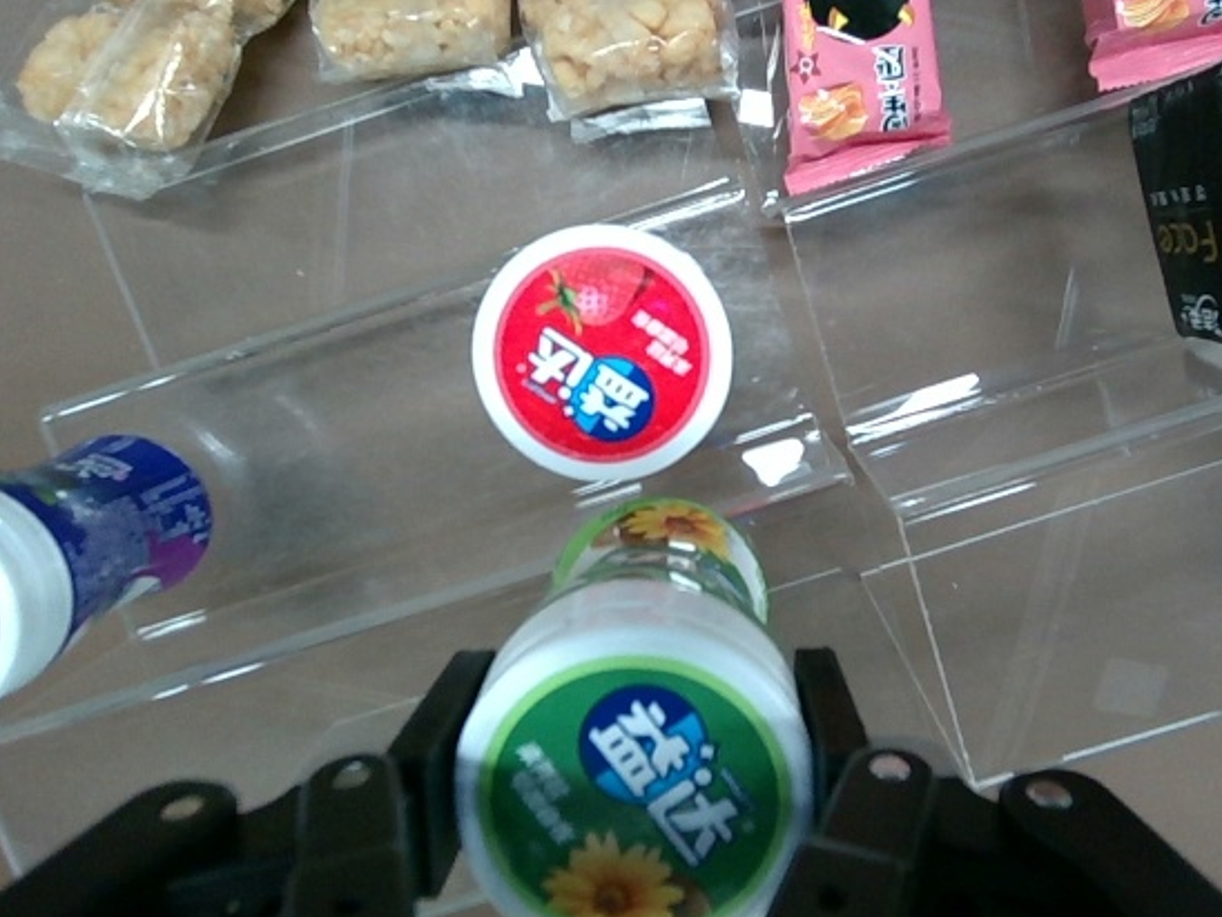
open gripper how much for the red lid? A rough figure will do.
2 inches.
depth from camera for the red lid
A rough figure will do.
7 inches.
